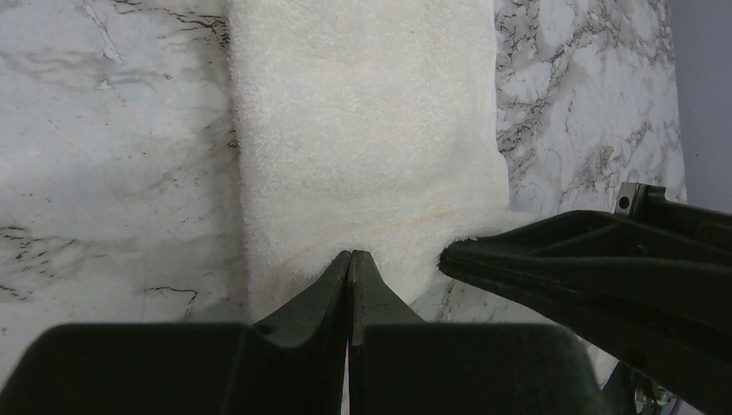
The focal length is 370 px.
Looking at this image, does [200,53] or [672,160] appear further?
[672,160]

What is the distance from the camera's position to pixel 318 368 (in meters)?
0.062

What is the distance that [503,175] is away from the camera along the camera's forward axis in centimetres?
21.2

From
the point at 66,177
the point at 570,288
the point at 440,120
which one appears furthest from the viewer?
the point at 440,120

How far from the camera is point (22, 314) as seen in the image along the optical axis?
9.6cm

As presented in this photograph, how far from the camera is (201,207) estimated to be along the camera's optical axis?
12.4 centimetres

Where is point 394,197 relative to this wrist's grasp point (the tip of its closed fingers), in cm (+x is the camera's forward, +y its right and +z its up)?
(1.6, 1.8, 2.5)

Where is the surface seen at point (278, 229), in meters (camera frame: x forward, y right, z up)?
(0.134, -0.032, -0.006)

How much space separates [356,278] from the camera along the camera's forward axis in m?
0.111

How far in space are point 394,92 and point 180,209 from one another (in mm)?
100

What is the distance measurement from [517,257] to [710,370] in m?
0.068

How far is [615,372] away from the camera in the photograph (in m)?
0.369

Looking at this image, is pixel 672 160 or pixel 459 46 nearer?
pixel 459 46

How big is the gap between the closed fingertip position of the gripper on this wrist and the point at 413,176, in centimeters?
4.9

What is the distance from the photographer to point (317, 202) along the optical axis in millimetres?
144

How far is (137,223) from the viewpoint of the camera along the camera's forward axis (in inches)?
4.42

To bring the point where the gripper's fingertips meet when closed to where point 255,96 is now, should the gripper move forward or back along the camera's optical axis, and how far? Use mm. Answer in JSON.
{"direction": "back", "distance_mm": 20}

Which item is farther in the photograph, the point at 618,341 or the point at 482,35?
the point at 482,35

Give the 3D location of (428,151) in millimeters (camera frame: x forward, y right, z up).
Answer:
(177, 28, 28)

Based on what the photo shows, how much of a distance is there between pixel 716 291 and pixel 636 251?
4.1cm

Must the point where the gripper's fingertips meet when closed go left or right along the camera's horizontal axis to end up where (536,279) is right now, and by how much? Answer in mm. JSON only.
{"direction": "right", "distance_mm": 75}

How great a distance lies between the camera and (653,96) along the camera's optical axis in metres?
0.469

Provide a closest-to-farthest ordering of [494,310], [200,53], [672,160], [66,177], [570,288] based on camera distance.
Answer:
1. [66,177]
2. [200,53]
3. [570,288]
4. [494,310]
5. [672,160]

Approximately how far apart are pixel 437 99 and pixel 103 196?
5.57 inches

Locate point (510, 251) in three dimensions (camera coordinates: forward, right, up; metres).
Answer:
(0.165, 0.062, -0.017)

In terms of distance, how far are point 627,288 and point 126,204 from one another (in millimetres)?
169

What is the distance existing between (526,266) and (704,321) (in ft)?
0.183
